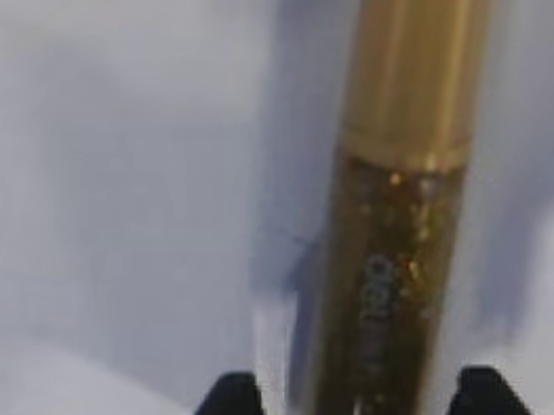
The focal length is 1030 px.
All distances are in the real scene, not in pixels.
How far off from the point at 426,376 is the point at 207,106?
4.1 centimetres

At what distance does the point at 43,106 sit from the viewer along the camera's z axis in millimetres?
119

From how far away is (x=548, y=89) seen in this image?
0.111 meters

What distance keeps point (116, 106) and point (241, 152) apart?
0.015m

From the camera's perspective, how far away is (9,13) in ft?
0.375

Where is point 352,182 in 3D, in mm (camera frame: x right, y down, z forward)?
(8, -3, 111)

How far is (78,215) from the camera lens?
124 mm

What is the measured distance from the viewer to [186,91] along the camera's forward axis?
0.381 feet

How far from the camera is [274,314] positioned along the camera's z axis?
0.418 ft

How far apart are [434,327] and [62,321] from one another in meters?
0.046

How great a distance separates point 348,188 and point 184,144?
0.80 inches

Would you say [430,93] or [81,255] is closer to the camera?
[430,93]

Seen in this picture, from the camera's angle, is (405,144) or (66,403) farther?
(66,403)

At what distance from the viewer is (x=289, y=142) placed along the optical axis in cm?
11.7

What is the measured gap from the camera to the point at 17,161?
0.401 ft

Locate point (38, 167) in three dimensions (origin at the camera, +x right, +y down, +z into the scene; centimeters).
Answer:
(-2.7, -0.5, 12.2)

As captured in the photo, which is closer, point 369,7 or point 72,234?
point 369,7

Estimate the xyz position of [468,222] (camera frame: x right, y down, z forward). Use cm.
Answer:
(2.2, 0.2, 11.9)

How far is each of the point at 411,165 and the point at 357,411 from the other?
0.031 meters

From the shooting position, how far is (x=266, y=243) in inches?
4.85
